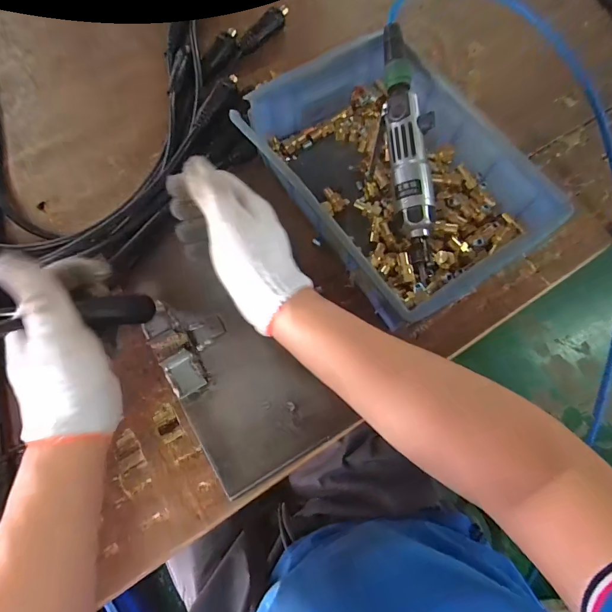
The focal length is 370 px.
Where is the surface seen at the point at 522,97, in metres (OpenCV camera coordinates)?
(0.297, -0.287, 0.513)

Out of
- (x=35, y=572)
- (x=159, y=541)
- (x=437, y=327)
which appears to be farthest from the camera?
(x=437, y=327)

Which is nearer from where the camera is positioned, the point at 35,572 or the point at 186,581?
the point at 35,572

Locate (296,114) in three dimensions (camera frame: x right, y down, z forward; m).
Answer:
(-0.011, -0.228, 0.446)

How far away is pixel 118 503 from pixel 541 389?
1.302 m

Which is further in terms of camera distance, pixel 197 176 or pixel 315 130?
pixel 315 130

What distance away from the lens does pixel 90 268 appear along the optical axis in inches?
12.14

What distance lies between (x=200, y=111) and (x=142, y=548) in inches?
18.58

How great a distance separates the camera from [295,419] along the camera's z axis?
0.362 m

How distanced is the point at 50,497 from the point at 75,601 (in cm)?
8.0

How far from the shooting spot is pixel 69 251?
37.7 centimetres

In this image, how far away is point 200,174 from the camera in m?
0.283

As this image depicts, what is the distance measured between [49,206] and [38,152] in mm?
81

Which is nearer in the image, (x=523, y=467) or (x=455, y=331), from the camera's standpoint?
(x=523, y=467)

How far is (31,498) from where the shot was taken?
0.250 metres

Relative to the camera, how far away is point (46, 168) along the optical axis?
46.4 centimetres

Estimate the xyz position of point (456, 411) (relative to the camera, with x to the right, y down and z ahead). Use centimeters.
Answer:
(11.0, 7.7, 27.4)

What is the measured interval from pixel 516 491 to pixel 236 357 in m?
0.259

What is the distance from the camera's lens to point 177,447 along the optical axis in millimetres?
370

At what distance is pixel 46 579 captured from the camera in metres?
0.252

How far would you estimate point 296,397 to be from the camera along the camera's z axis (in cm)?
36.7

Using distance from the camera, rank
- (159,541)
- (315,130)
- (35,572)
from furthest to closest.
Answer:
(315,130) > (159,541) > (35,572)

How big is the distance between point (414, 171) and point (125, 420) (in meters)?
0.383
